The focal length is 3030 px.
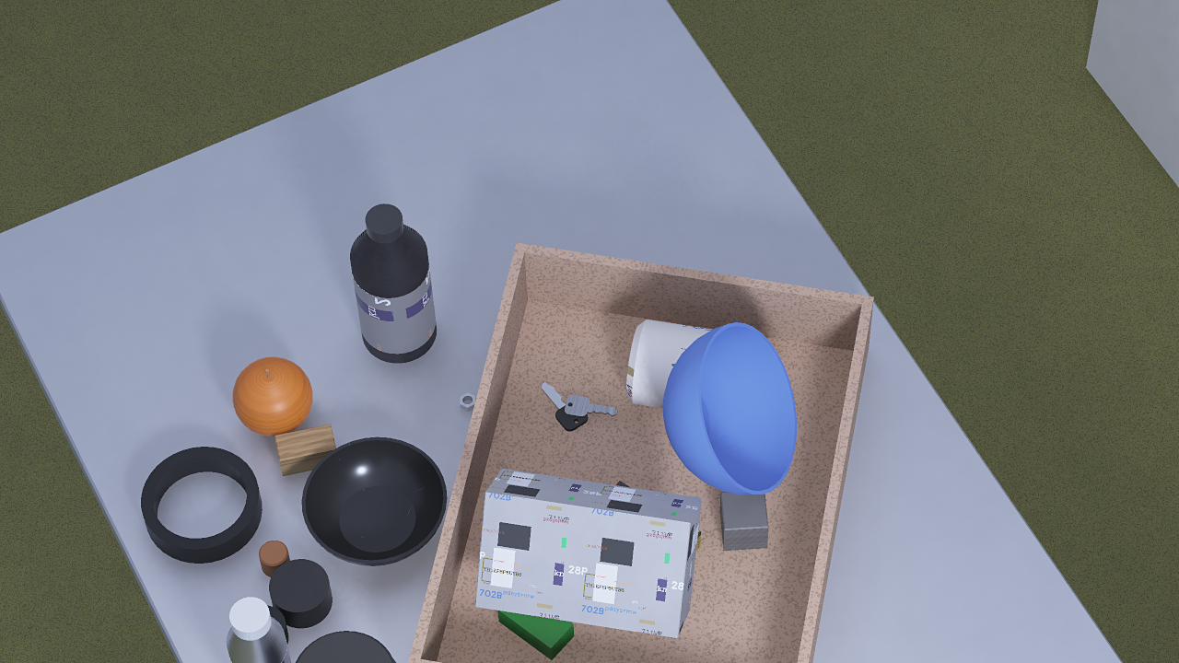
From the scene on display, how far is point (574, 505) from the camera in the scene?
2314 mm

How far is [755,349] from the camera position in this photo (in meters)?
2.435

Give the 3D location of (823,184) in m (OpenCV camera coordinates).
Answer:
(0.291, -0.183, 3.766)

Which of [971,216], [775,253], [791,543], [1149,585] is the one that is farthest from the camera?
[971,216]

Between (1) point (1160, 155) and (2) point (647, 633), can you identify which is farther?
(1) point (1160, 155)

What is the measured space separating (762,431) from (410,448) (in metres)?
0.286

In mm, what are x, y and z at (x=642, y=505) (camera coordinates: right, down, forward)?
(41, 134, 2327)

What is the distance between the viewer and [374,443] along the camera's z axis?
8.097 ft

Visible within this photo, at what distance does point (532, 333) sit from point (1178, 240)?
1388mm

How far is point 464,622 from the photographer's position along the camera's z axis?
2410 mm

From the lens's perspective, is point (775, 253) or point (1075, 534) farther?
point (1075, 534)

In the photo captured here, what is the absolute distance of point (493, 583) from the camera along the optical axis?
7.682ft

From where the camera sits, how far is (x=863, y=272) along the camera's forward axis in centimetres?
369.3

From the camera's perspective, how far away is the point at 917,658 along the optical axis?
2387 mm

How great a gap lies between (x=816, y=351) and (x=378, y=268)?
38.0 cm

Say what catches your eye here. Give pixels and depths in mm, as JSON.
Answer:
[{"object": "nut", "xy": [466, 398], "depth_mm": 2524}, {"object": "key", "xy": [560, 412], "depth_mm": 2510}]

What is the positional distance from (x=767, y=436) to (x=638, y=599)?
0.202 meters

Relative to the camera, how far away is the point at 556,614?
7.673ft
